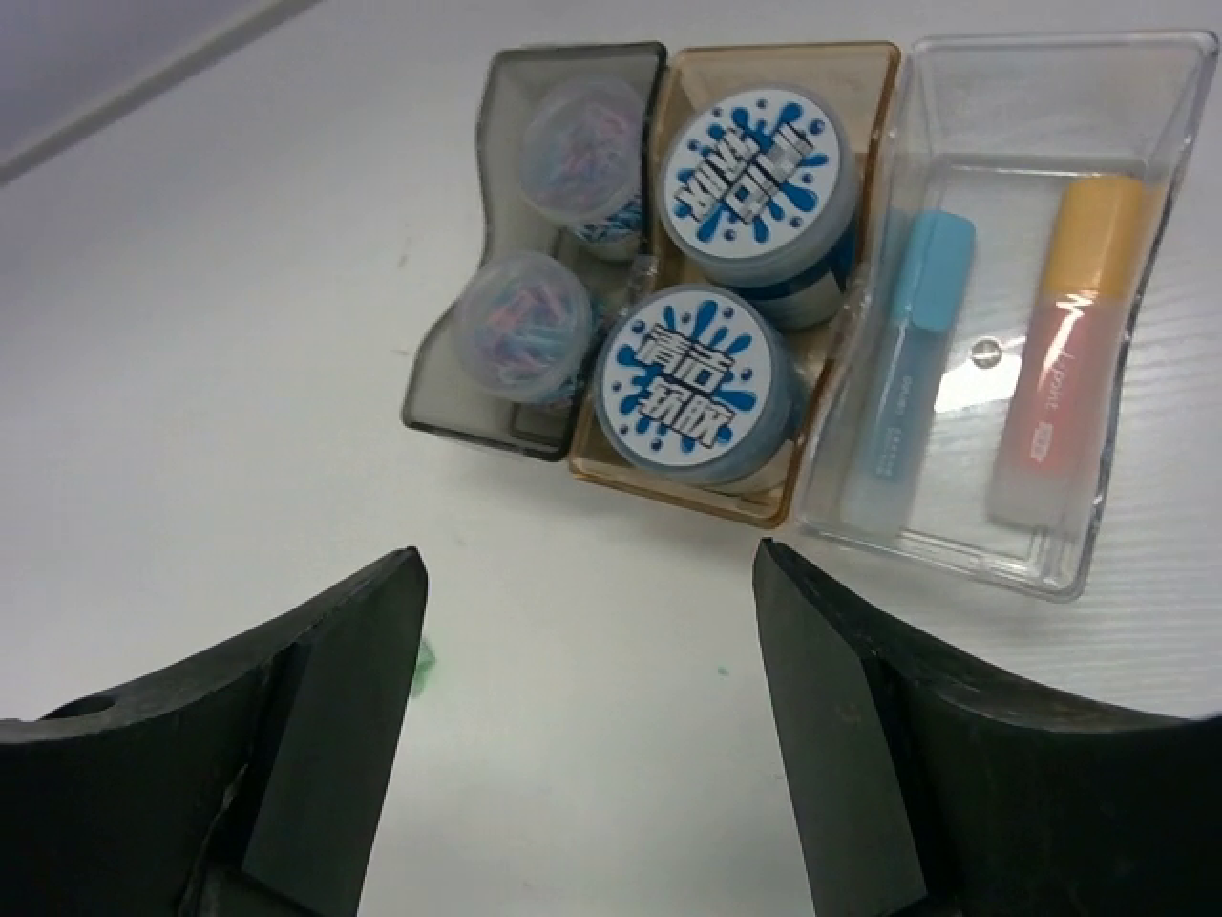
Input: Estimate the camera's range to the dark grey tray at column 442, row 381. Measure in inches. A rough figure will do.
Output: Around 12 inches.
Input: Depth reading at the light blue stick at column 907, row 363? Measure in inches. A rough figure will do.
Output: Its depth is about 10 inches.
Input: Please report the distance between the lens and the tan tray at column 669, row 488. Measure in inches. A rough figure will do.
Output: The camera is 10 inches from the tan tray at column 669, row 488.
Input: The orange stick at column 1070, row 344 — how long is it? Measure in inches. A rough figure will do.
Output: around 5 inches
